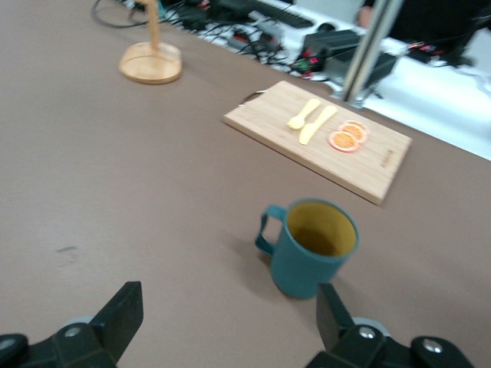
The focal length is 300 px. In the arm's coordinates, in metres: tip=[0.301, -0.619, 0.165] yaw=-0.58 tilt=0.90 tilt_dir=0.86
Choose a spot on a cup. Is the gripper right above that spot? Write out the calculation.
Cup: at (317, 239)
Spot straight below the gripper: below the image
Error right in the image: about 0.120 m
Error up in the image: about 0.144 m
Image right, in the arm's axes = (cos(yaw), sin(yaw)) = (cos(-0.58), sin(-0.58)) = (0.836, -0.548)
Image up, in the arm's axes = (-sin(yaw), cos(yaw)) = (0.548, 0.836)
Move = error right * image right + error up * image up = 0.120 * (0.836, -0.548) + 0.144 * (0.548, 0.836) = (0.179, 0.055) m
Goal = tip + move = (0.301, -0.619) + (0.179, 0.055) = (0.480, -0.564) m
Distance to move = sqrt(0.179^2 + 0.055^2) = 0.187 m
Lined up (within 0.02 m)? 0.187 >= 0.02, so no
